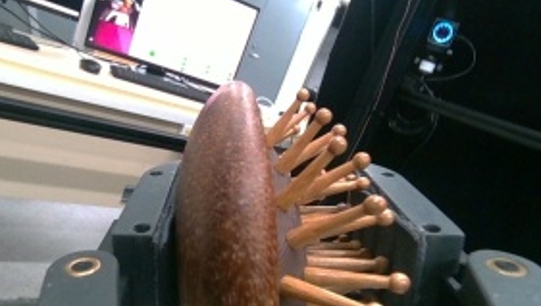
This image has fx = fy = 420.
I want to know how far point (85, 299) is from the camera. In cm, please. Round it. 6
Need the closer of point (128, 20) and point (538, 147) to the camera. point (538, 147)
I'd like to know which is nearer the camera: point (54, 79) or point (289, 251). point (289, 251)
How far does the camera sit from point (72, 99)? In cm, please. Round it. 111
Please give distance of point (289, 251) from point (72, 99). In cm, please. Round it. 117
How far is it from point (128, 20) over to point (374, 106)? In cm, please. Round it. 92
